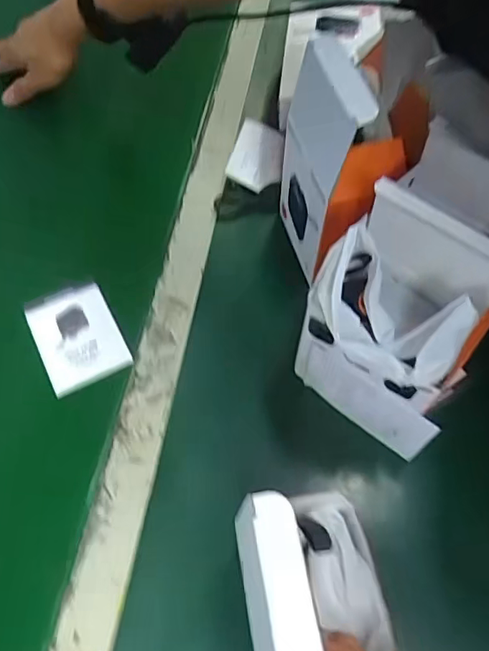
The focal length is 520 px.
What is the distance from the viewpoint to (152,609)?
34.9 cm

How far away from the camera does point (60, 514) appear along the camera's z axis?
1.769 ft

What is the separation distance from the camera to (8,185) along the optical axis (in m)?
0.782

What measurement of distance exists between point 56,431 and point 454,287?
40.8 centimetres

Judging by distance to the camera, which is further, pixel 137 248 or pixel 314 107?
pixel 137 248

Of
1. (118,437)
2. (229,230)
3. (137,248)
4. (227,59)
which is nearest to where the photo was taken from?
(118,437)

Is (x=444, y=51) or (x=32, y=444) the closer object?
(x=444, y=51)

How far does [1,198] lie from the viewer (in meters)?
0.803

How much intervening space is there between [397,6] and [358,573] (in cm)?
38.8

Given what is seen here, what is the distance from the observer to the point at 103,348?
454 mm

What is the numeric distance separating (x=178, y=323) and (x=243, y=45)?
344mm

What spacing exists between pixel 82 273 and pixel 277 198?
53.1cm

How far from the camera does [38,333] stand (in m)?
0.462

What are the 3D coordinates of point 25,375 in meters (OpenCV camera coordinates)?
(-0.221, 0.051, 0.513)

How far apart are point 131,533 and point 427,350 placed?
0.790 ft

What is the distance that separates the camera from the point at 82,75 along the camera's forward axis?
563 mm

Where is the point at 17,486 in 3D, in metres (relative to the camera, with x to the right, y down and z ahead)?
(-0.241, 0.171, 0.533)

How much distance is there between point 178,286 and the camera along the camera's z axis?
1.590ft

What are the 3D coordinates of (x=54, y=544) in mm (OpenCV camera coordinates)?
(-202, 234, 534)

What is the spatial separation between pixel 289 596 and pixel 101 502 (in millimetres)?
219

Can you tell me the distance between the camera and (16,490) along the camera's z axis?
0.533 metres

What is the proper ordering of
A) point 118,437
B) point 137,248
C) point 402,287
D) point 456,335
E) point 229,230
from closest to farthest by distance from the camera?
point 456,335 → point 402,287 → point 118,437 → point 229,230 → point 137,248

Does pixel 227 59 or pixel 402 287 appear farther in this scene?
pixel 227 59
